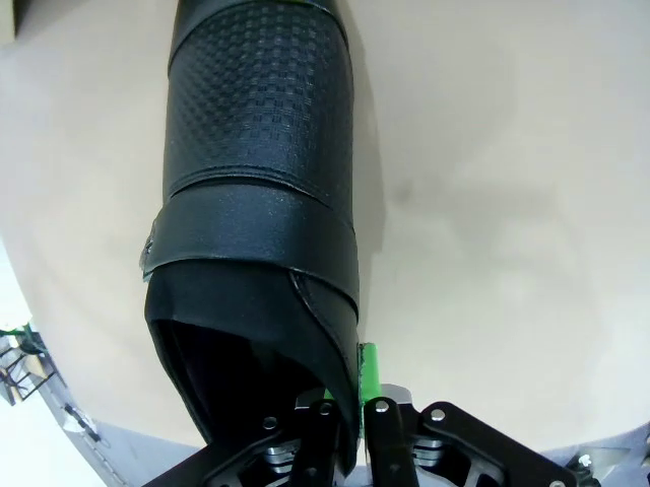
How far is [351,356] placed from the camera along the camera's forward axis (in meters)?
0.109

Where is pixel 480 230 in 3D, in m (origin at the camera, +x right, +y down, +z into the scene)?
(0.079, -0.011, 0.174)

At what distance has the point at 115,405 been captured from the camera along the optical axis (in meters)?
0.324

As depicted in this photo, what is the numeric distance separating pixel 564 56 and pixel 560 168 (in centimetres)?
5.7

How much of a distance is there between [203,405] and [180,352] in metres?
0.022

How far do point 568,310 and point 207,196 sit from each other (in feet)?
0.638

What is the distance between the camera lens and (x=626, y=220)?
15.0cm

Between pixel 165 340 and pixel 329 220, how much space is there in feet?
0.218

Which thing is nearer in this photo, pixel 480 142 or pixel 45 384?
pixel 480 142

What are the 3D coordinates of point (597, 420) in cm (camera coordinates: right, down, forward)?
(20.1, 12.3, 19.5)

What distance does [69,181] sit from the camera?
0.754 feet

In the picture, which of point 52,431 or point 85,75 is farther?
point 52,431

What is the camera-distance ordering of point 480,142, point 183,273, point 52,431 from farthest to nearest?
point 52,431 > point 480,142 > point 183,273

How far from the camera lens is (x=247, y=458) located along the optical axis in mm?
85

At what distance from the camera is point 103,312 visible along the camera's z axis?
0.888 feet

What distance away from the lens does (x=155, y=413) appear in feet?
1.000

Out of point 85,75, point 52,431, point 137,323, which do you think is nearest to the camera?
point 85,75

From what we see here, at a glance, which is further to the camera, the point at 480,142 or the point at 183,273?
the point at 480,142

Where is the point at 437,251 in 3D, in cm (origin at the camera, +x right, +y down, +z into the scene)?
(5.8, -0.1, 18.3)

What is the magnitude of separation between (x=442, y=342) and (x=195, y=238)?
15.7 cm

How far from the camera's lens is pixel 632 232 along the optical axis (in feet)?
0.494

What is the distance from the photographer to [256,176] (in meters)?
0.104

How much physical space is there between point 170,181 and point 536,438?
0.914 ft
